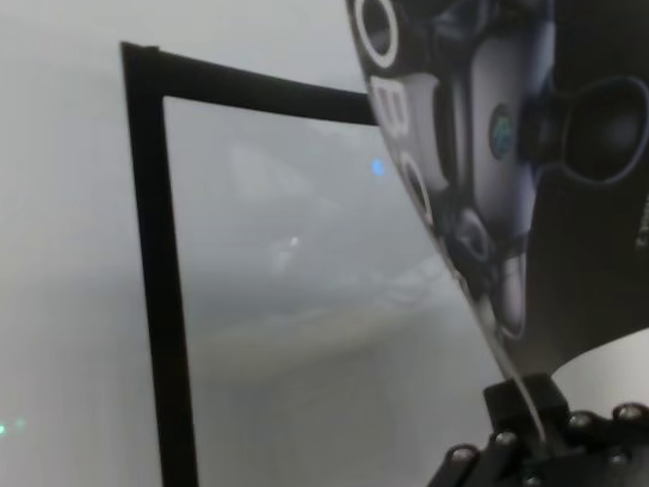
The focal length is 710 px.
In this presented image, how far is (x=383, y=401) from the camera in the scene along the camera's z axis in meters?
0.357

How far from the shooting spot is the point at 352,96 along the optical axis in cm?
34.4

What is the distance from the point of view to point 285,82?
0.307 metres

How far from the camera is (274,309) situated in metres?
0.295

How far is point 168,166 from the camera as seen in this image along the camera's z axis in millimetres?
256

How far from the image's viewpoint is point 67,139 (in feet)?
0.744

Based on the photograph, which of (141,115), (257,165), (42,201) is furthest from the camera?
(257,165)

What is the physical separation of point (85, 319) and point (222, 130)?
90mm

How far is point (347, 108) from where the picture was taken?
0.340m

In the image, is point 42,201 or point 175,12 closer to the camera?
point 42,201

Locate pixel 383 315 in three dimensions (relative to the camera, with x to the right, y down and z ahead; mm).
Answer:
(30, 37, 360)

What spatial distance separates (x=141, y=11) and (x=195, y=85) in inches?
1.20

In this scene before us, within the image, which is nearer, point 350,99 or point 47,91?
point 47,91

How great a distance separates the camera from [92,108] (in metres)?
0.234

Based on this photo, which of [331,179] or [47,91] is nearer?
[47,91]

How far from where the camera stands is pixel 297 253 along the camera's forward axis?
0.308m

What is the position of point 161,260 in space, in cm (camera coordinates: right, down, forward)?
(-5.6, 0.6, 25.2)

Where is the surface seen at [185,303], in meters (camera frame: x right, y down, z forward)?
(-0.050, 0.022, 0.259)

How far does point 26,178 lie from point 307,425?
156 millimetres

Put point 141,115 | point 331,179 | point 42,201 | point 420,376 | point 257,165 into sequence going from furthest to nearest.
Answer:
point 420,376 → point 331,179 → point 257,165 → point 141,115 → point 42,201

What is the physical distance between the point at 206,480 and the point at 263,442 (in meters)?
0.031

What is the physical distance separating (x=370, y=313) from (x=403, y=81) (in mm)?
174

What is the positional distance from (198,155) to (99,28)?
5.3 centimetres
